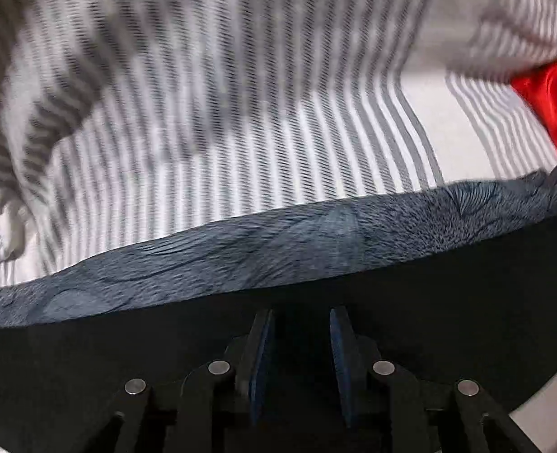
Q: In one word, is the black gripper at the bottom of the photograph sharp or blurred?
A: Blurred
Q: Taking 10 inches as the threshold, is the spot seen at (300,303) beyond it from the camera?
A: No.
Q: Estimate the true distance between pixel (111,171) and the spot seen at (300,303).
A: 6.6 inches.
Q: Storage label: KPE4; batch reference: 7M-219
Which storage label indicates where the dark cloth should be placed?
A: The dark cloth should be placed at the location labelled KPE4.
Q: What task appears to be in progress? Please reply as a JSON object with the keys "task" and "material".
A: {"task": "handling or arranging fabric", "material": "cloth"}
Q: What's the distance from my viewpoint to the grey-and-white striped sheet seen at (219,115)?
A: 7.0 inches.
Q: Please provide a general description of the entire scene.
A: A grey-and-white striped fabric lies beneath a dark piece of cloth that has a greyish-blue band along its upper edge. A black gripper is visible at the bottom of the image, and part of a red item appears near the upper right edge.
